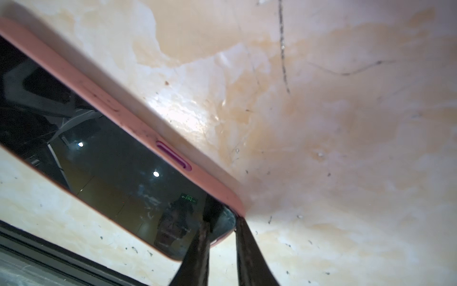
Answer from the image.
Lining up with the pink-cased phone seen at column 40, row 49 — what's the left/right and up/down move for the gripper (centimetres)? Format: JSON Positive means right and down.
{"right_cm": -7.8, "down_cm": -8.8}
How far to go forward till I'm level with the pink-cased phone (centimetres)? Format: JSON
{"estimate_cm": 1.8}
